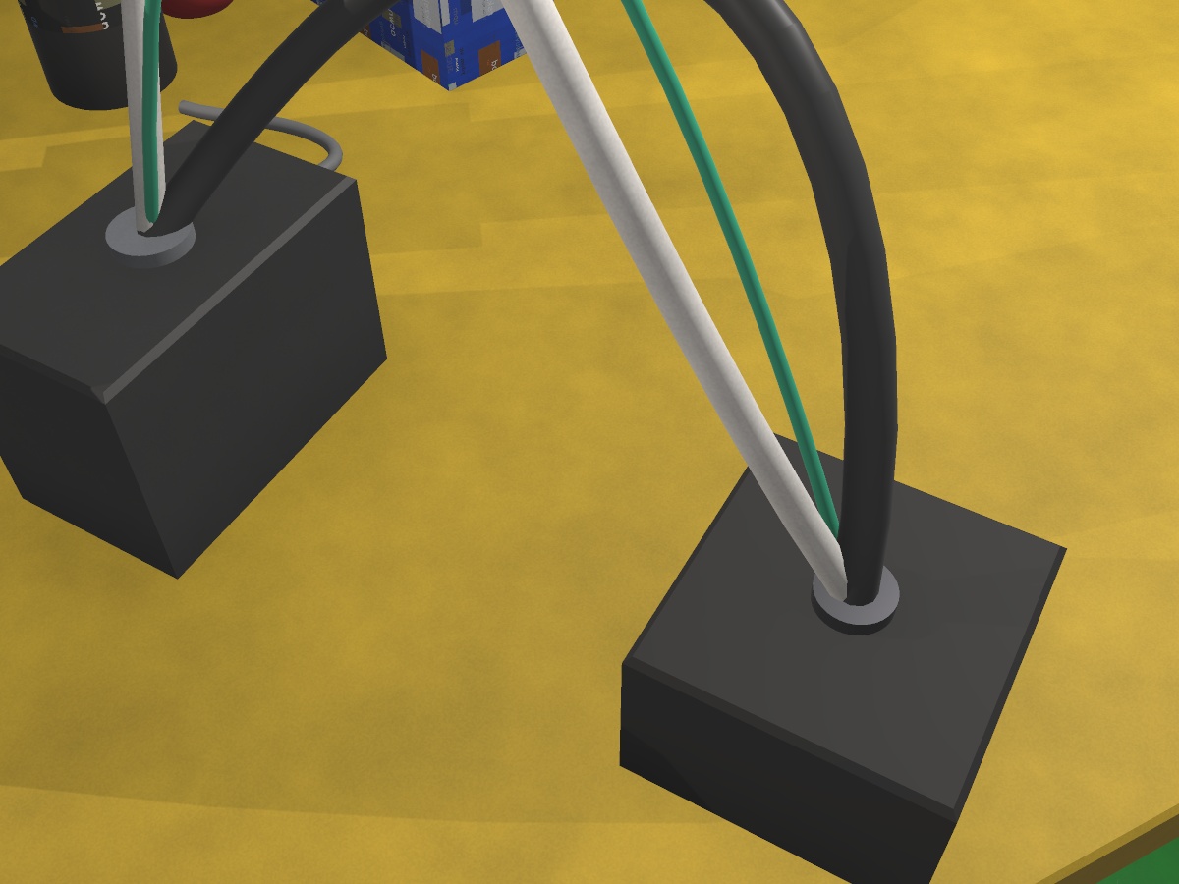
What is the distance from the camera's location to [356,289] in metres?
0.454

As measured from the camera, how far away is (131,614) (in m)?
0.417

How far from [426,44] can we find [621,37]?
0.101 metres

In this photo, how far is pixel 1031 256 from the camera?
0.532 meters

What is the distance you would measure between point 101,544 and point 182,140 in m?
0.139

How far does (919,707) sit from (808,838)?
0.052m

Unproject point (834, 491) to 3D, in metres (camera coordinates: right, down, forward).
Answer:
(0.070, 0.014, 0.372)

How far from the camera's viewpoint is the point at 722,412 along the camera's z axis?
297mm

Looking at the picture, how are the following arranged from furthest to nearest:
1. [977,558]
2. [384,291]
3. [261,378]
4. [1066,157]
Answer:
1. [1066,157]
2. [384,291]
3. [261,378]
4. [977,558]

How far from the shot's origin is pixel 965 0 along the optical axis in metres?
0.666

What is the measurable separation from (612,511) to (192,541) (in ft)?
0.457

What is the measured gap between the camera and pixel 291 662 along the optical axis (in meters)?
0.405

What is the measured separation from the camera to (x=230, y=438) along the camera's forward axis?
0.421 m

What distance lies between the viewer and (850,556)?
330 mm

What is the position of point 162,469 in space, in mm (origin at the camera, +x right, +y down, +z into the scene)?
(-130, 8, 395)

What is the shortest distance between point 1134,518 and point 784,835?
0.177 metres

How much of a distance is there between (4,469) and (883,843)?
0.323m

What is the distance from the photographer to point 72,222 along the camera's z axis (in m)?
0.412

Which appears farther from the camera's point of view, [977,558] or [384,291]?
[384,291]

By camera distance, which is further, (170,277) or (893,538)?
(170,277)

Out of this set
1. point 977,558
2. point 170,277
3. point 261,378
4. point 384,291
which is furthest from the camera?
point 384,291

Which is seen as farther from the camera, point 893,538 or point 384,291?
point 384,291

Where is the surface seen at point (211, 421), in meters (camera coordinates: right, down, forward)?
(-0.119, -0.006, 0.408)
